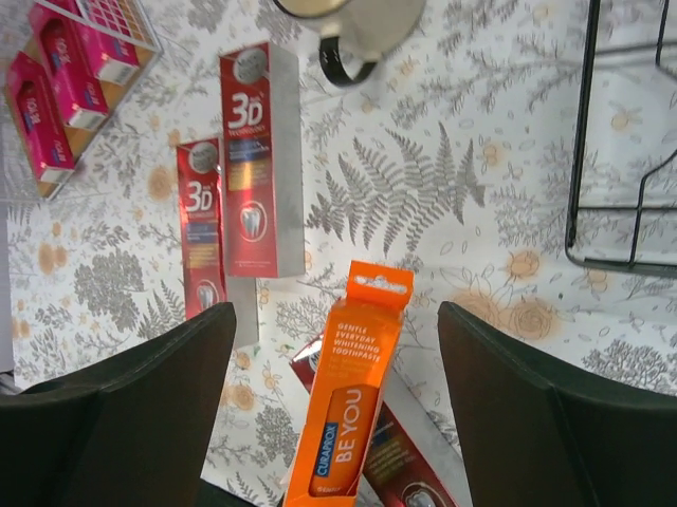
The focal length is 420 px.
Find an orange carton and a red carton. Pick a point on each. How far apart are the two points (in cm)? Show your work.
Orange carton: at (363, 326), depth ≈ 20.0 cm
Red carton: at (259, 74), depth ≈ 34.2 cm
Gap across the image ≈ 20.1 cm
Depth gap = 34.2 - 20.0 = 14.2 cm
Total distance = √(gap across the image² + depth gap²) = √(20.1² + 14.2²) = 24.6 cm
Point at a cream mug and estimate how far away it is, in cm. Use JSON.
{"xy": [370, 26], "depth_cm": 27.9}
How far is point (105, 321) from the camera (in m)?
0.545
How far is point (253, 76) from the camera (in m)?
0.346
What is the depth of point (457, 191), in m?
0.309
